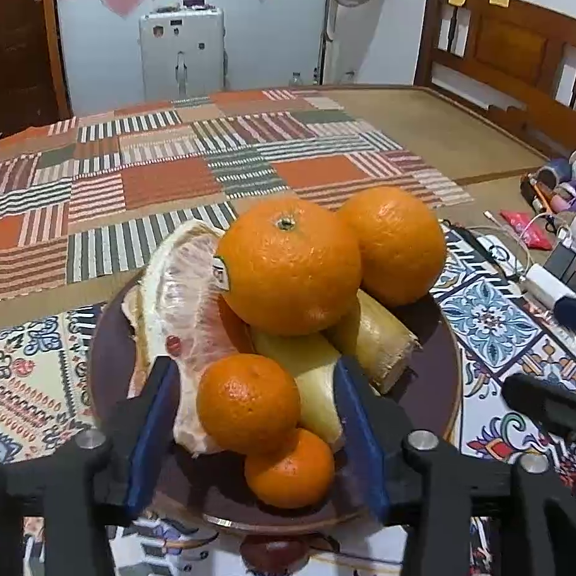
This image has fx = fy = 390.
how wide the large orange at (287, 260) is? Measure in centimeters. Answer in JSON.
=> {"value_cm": 5.9}
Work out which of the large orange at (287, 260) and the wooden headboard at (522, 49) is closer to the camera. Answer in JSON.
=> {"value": "large orange"}
